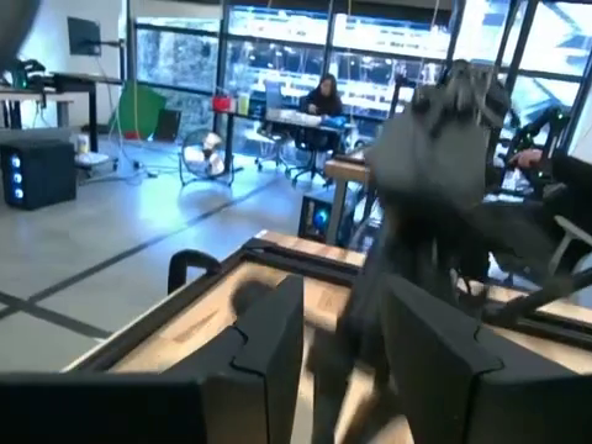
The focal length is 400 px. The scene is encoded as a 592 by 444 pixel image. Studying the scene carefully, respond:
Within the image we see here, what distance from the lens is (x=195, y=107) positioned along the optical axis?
482.1 centimetres

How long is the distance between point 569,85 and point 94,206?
4.473 meters

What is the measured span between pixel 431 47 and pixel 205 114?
8.631 ft

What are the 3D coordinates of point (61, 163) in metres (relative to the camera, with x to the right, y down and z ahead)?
(-1.909, -0.476, 3.291)

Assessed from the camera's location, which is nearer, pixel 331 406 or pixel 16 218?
pixel 331 406

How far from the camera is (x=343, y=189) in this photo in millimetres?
2046

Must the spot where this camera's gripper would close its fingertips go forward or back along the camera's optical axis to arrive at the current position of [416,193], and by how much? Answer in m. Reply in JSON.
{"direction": "forward", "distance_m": 0.107}

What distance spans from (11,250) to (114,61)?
2.362 metres

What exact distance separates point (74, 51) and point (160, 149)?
4.701 feet

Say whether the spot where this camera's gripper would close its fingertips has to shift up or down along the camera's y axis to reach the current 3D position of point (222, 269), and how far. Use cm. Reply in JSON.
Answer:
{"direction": "down", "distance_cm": 7.0}

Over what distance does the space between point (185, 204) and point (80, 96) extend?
60.37 inches

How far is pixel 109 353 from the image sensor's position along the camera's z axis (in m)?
0.511

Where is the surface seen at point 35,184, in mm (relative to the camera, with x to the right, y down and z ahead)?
(-2012, -290, 3125)

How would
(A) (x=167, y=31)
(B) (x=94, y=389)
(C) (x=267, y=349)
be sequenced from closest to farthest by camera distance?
(B) (x=94, y=389) → (C) (x=267, y=349) → (A) (x=167, y=31)

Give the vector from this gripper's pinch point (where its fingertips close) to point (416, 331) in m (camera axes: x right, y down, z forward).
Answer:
(0.011, 0.002, -0.030)

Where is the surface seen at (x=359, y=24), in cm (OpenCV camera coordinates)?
(68.4, -212.2, 426.0)

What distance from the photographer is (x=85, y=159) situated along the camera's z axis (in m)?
3.939

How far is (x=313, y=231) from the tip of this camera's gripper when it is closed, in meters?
2.645

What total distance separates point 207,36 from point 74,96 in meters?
1.661

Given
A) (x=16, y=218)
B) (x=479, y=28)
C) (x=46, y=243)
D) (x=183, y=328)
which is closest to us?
(x=183, y=328)

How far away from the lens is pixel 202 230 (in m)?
3.236

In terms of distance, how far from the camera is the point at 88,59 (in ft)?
13.169

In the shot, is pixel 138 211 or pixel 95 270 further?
pixel 138 211

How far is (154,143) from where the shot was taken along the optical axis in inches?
194.00

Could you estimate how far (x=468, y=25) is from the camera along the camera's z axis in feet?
12.922

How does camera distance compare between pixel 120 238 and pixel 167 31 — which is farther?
pixel 167 31

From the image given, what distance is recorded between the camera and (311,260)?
0.857m
